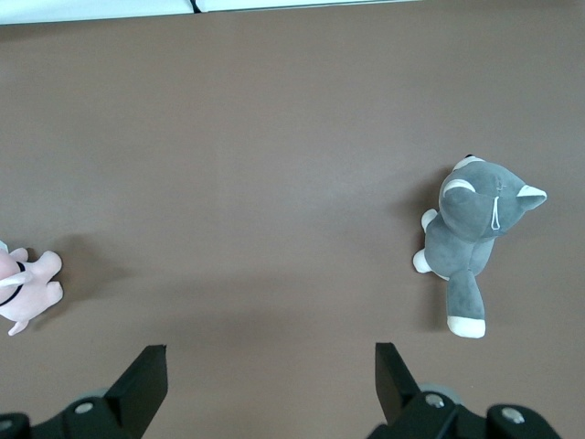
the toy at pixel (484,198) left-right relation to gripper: right
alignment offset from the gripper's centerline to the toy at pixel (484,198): right 27.2 centimeters, up 5.3 centimeters
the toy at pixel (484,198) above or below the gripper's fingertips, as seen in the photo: above
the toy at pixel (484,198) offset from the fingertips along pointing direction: 31.9 centimeters
